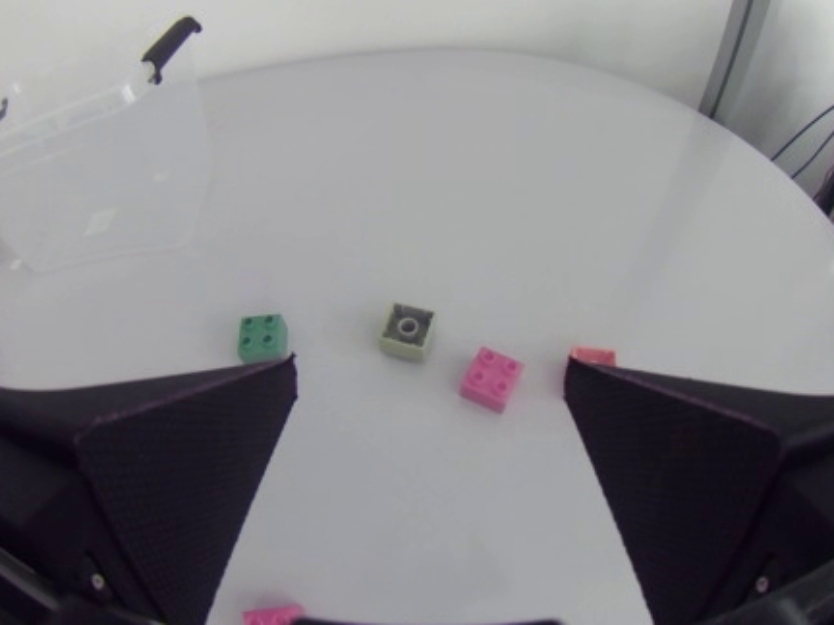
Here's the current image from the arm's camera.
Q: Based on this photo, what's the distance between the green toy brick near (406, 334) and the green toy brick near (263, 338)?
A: 3.9 in
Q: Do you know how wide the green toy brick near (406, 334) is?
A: 1.3 in
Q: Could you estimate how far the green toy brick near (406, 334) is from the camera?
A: 11.4 in
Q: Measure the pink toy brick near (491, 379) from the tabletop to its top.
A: 0.8 in
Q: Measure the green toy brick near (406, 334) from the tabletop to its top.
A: 0.9 in
